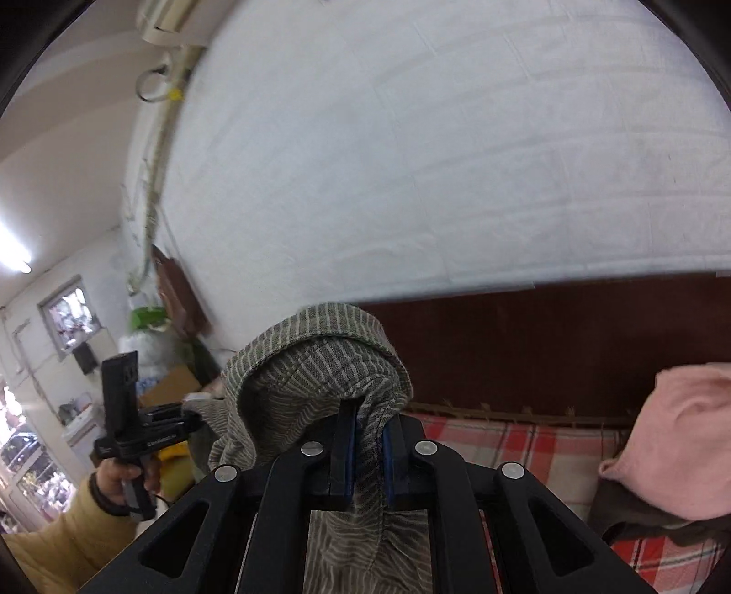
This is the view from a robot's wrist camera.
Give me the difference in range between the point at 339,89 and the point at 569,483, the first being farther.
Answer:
Approx. 83 mm
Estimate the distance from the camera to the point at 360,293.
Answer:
Approx. 520 mm
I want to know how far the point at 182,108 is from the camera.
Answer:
Approx. 530 mm
